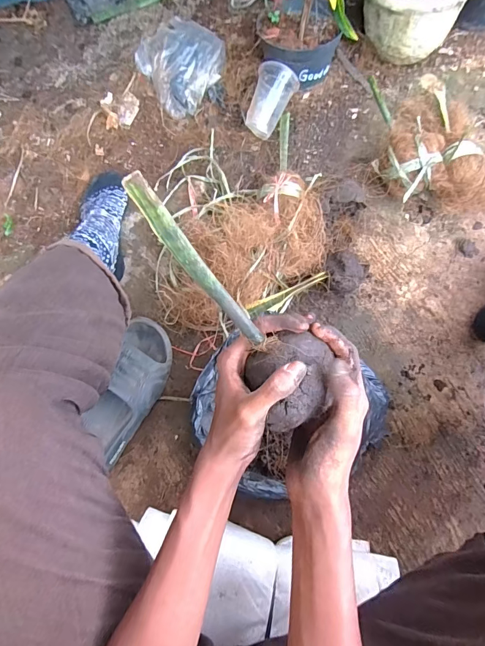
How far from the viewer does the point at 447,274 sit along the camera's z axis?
0.71m

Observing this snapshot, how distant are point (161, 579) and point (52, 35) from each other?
4.026 feet

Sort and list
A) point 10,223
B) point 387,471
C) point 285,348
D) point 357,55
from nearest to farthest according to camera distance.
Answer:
point 285,348
point 387,471
point 10,223
point 357,55

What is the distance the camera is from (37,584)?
0.27m

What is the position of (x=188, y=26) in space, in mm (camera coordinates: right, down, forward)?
(-120, -665, 832)

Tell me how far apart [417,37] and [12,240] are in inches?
37.39

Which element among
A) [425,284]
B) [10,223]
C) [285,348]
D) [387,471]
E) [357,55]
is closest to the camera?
[285,348]

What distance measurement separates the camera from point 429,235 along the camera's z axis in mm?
734

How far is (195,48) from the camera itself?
789mm

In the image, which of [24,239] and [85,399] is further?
[24,239]

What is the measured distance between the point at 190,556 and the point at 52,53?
1157 millimetres

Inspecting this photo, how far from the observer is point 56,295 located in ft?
1.46

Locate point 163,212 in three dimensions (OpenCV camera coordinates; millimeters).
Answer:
(-60, -84, 281)

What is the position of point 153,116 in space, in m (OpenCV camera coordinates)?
(-0.204, -0.474, 0.851)

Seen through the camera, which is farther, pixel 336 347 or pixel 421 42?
pixel 421 42

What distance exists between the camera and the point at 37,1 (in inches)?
39.65

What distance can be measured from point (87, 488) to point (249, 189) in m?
0.64

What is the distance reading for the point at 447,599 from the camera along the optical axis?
323 millimetres

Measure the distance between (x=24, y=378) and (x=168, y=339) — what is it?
38.3 cm

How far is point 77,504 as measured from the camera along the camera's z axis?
315 mm

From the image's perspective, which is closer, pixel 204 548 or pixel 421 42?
pixel 204 548

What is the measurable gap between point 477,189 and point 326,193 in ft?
0.97

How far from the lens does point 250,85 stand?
2.694 ft
